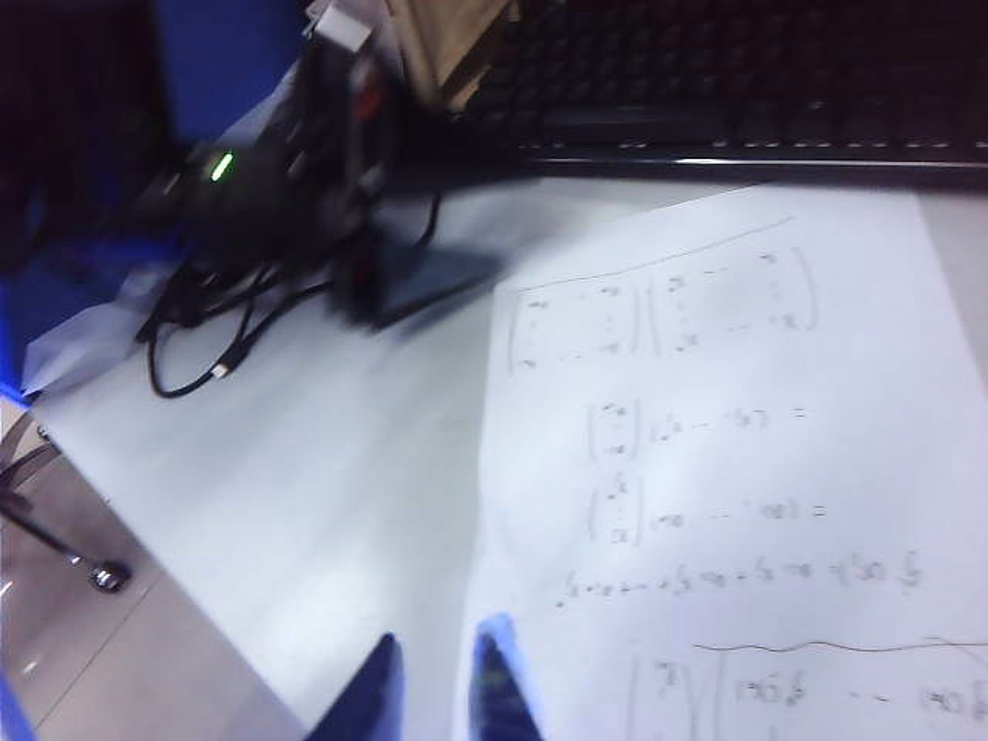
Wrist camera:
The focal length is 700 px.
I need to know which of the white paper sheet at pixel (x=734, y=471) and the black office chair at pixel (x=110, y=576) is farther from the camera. The black office chair is further.
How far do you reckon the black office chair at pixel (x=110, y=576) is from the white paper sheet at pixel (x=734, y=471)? About 1626 mm.
